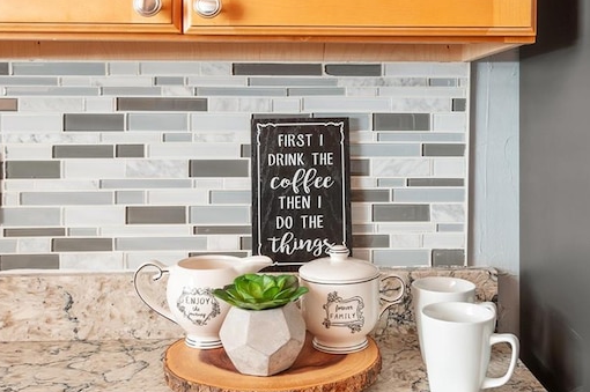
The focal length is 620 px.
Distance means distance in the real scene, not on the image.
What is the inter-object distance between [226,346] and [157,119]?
0.50 metres

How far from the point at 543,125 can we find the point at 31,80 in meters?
0.93

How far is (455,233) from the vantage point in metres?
1.21

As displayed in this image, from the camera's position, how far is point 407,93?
1.19m

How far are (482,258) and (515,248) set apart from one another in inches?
2.7

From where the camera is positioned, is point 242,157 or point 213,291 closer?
point 213,291

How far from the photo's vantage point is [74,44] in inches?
45.5

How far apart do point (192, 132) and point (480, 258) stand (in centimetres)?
61

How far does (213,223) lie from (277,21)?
47 cm

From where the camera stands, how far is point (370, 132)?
119 cm

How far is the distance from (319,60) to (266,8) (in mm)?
344

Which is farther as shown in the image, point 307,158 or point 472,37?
point 307,158

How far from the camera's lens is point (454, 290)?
3.48 ft

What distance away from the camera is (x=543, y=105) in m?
1.08

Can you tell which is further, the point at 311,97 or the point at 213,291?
the point at 311,97

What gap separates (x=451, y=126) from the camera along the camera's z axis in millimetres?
1197

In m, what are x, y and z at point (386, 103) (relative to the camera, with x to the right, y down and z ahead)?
(0.18, -0.18, 1.19)

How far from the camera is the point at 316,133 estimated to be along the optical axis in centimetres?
118

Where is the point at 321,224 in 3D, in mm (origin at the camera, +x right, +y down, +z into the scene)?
(49, 55, 1181)

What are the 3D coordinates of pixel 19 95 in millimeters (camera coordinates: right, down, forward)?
(-515, -188, 1177)

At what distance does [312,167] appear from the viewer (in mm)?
1184
